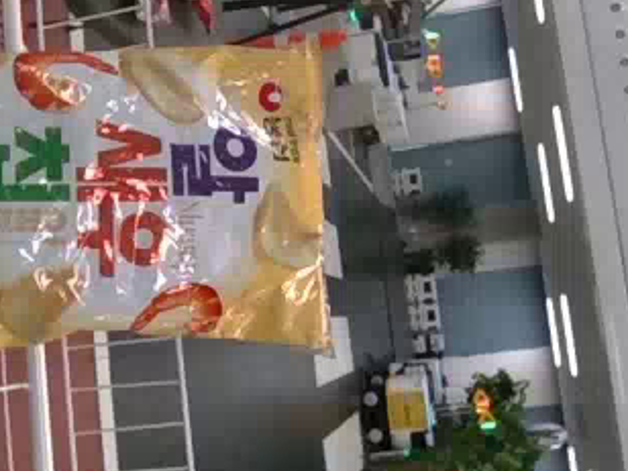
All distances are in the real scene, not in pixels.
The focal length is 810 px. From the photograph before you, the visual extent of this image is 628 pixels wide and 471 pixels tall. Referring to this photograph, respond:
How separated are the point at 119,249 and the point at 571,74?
0.857 feet

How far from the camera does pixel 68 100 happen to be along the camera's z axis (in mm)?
408

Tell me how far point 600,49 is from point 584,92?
0.084 ft

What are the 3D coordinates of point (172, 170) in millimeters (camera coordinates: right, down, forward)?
(-76, -35, 424)

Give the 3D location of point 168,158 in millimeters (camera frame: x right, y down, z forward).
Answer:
(-78, -41, 425)

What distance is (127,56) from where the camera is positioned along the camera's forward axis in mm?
434

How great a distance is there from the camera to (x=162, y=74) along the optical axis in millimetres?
435

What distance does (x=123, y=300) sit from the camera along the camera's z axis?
16.23 inches

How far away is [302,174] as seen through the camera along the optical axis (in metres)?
0.462

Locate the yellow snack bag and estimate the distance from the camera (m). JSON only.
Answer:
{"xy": [117, 204], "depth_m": 0.410}

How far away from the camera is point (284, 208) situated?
454 mm

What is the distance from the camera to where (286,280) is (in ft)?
1.501

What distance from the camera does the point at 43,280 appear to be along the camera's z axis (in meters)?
0.394

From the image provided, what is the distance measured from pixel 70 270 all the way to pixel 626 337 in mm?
287

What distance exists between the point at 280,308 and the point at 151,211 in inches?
3.72
